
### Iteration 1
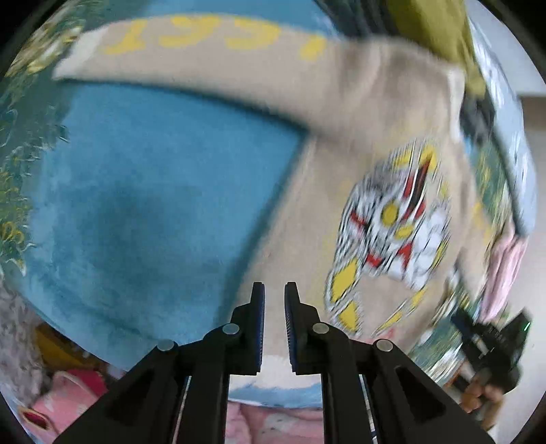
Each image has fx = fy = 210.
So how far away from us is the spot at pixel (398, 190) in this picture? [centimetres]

It's 17.7cm away.


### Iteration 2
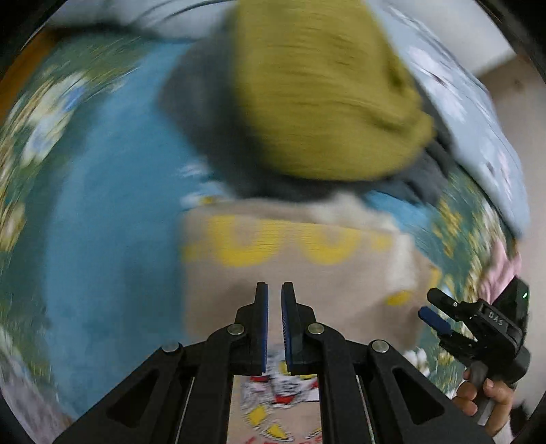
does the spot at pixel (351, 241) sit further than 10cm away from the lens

Yes

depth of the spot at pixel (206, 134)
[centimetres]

It's 23.9cm away.

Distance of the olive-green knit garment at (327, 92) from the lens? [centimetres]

Depth: 15.4cm.


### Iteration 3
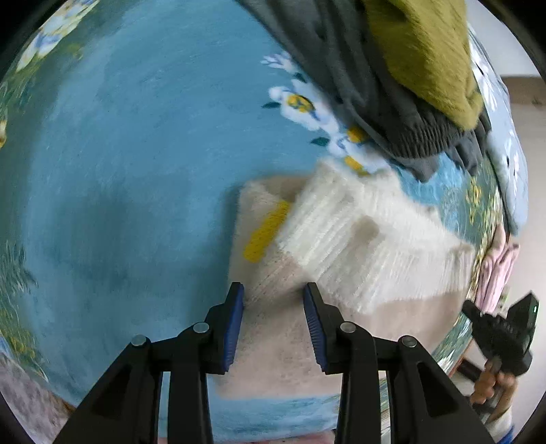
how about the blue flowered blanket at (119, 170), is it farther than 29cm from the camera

No


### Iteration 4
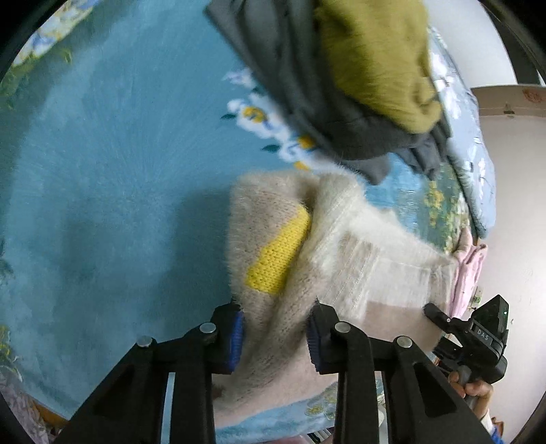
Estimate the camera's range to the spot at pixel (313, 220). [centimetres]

Estimated at 11.6cm.

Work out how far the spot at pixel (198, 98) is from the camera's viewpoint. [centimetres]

It's 17.2cm away.

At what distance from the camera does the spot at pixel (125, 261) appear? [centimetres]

16.2cm or so.

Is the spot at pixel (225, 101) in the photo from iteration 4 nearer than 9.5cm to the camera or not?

No

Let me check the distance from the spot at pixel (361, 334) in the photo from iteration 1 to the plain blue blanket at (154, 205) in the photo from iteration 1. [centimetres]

It comes to 25.1cm.

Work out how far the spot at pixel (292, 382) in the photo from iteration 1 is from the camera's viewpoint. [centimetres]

It's 22.1cm away.

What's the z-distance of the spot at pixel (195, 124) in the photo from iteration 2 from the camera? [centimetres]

Depth: 23.8cm.

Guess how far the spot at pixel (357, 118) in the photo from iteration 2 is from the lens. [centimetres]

Estimated at 17.5cm.

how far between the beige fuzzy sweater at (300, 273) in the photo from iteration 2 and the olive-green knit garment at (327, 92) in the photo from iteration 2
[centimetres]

approx 17.7cm

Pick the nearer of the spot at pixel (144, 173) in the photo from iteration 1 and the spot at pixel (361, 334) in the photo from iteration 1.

Looks like the spot at pixel (144, 173) in the photo from iteration 1.

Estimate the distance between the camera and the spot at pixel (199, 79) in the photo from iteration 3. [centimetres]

About 13.7cm from the camera.

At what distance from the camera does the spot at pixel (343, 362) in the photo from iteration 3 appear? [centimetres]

I'd say 6.5cm.

